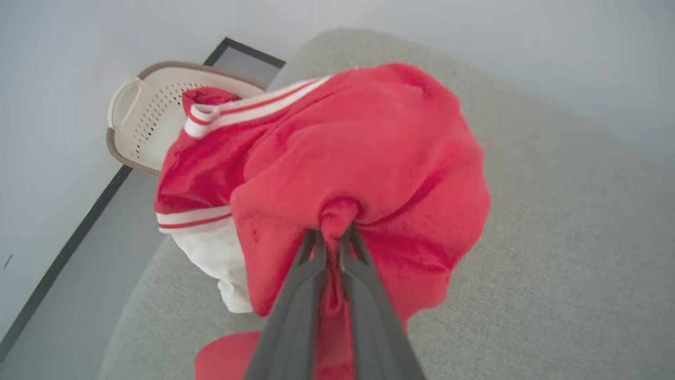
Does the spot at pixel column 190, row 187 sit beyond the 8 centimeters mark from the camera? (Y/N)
Y
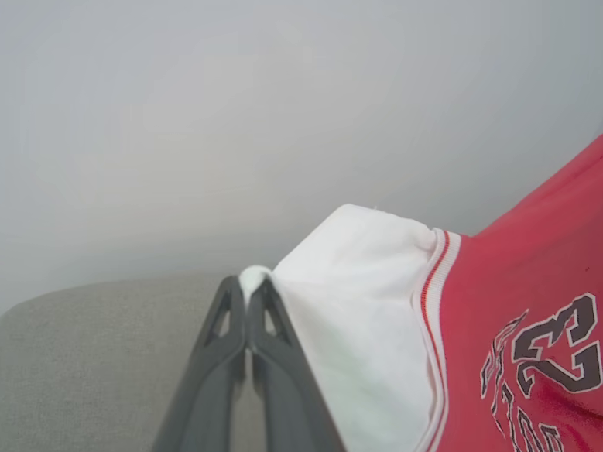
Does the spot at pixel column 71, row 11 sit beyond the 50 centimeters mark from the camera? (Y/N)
N
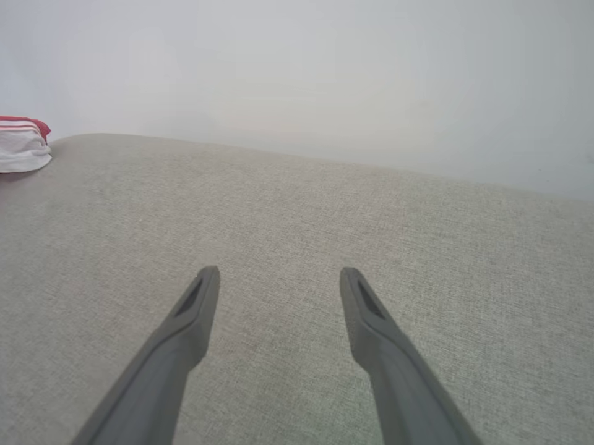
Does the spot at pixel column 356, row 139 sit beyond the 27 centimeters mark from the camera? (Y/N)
Y
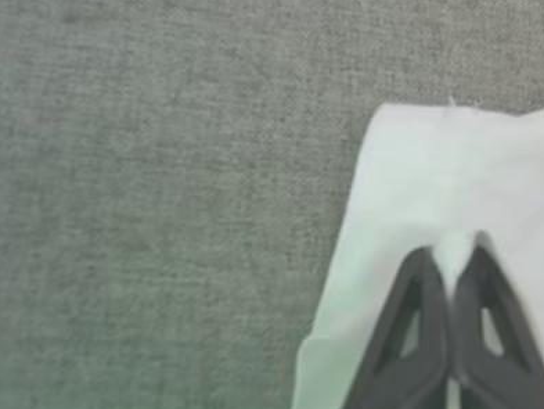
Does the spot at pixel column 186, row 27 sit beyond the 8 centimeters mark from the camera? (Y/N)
Y
